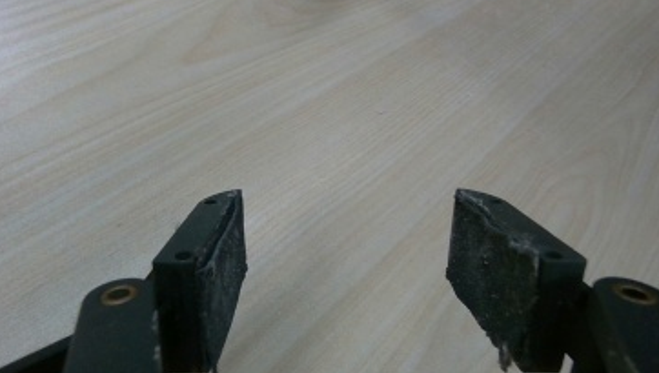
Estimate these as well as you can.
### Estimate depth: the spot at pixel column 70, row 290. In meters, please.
Estimated at 0.132 m.

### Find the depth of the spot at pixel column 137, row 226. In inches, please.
I'd estimate 5.9 in.

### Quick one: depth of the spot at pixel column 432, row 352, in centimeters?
The depth is 15.4 cm.

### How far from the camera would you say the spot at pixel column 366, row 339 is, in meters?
The camera is 0.150 m from the spot at pixel column 366, row 339.

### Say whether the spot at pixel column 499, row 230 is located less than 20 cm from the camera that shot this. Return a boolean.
True

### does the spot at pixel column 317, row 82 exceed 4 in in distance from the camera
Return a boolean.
True

